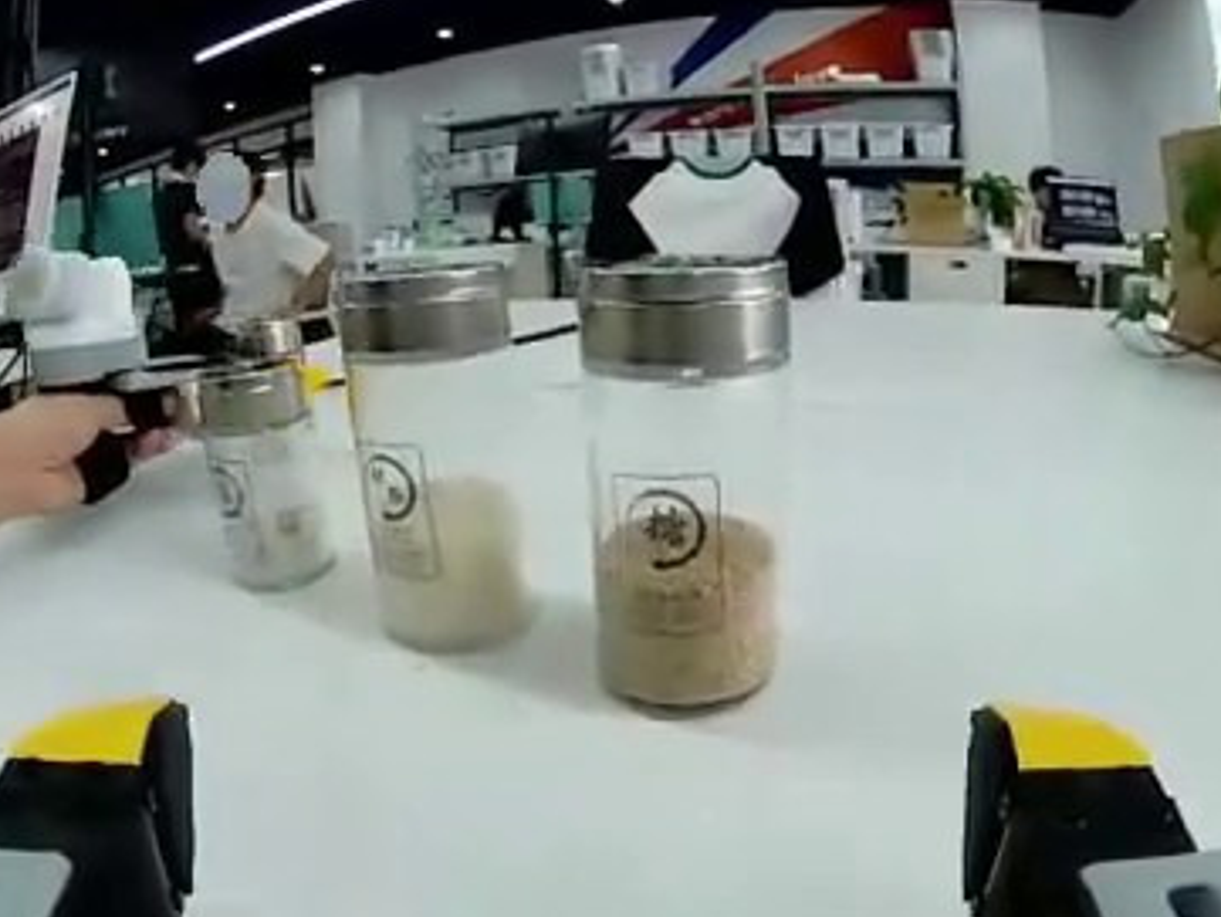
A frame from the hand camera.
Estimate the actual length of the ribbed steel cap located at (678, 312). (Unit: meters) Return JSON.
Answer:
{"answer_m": 0.048}
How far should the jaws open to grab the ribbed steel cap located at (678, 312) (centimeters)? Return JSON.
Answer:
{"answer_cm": 2.6}
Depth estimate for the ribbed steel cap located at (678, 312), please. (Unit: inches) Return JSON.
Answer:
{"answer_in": 6.2}
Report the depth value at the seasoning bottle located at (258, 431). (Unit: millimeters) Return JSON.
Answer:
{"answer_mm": 248}
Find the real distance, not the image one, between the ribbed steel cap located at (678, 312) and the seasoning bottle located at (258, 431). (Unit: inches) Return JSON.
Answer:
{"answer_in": 6.7}
